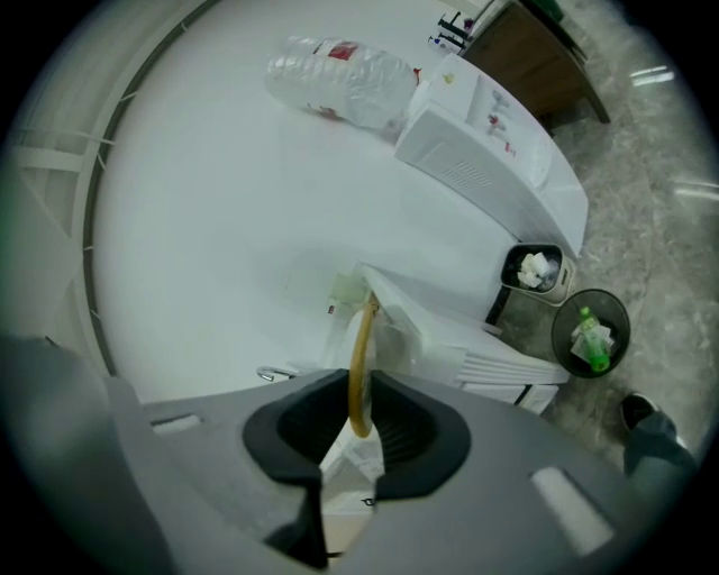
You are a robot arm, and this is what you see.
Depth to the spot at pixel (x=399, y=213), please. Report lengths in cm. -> 56.8
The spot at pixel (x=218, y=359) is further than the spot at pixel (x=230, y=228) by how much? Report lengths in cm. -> 11.1
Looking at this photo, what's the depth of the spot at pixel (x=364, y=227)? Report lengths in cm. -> 56.7
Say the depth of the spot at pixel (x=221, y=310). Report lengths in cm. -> 57.0
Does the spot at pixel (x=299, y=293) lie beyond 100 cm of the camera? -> Nope.
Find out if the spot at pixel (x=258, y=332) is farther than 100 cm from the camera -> Nope.
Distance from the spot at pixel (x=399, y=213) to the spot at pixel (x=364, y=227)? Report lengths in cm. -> 13.5
